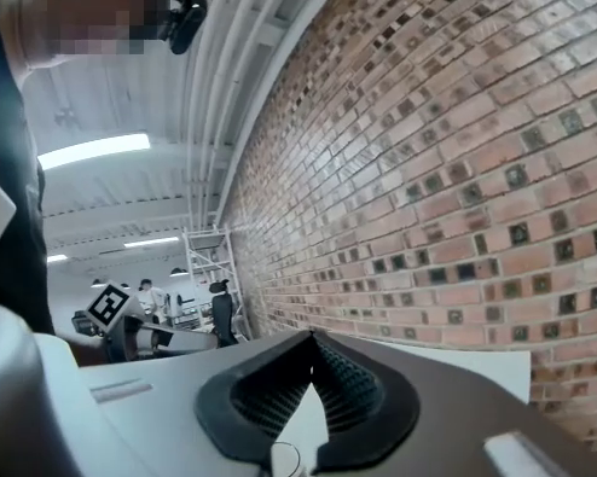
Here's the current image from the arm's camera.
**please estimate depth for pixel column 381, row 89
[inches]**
18.4

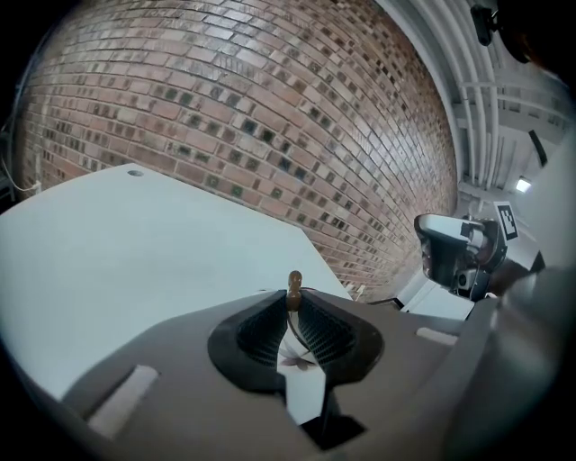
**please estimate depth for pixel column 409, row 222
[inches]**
41.0

